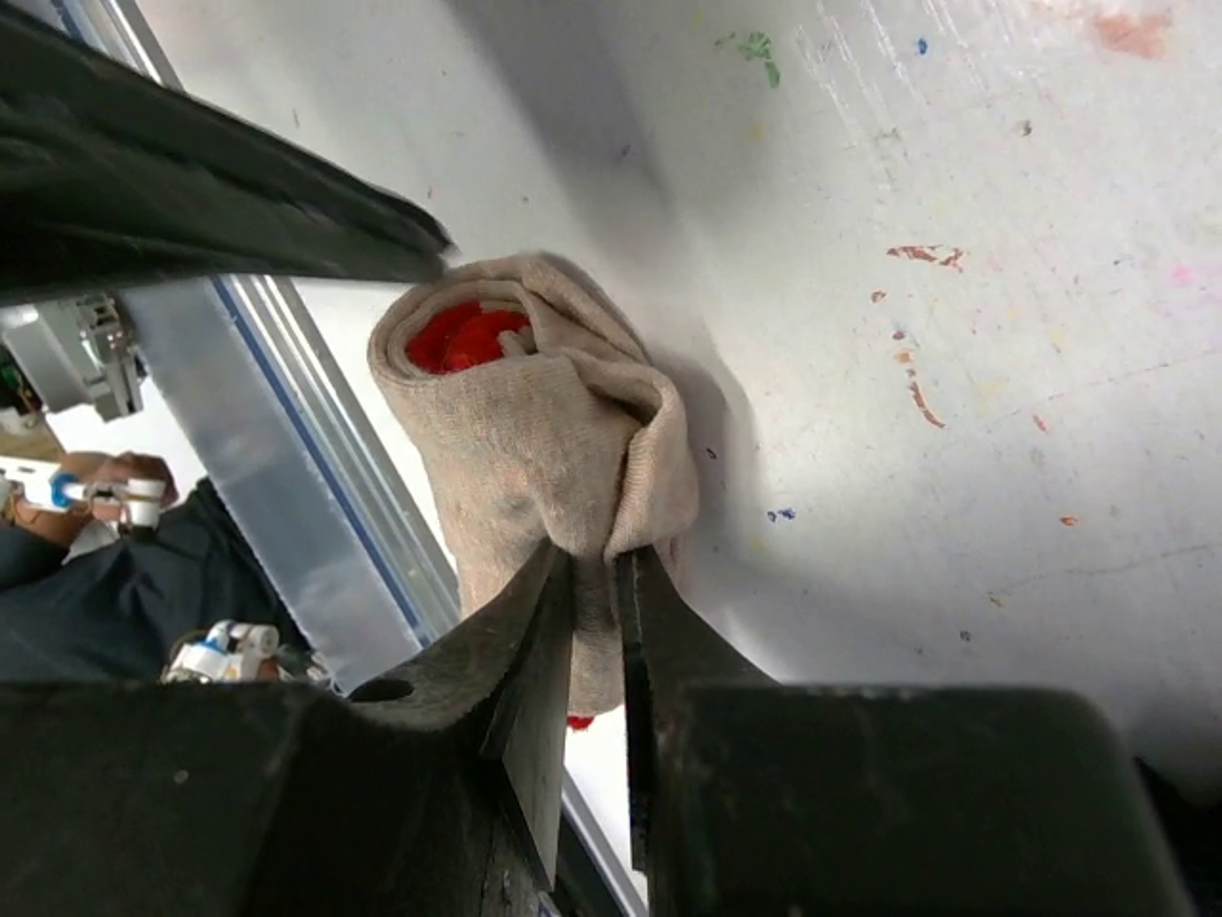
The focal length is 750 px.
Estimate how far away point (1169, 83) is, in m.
0.062
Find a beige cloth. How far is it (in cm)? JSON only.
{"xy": [554, 440], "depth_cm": 11.8}
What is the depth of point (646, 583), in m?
0.113
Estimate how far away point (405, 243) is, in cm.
8.8
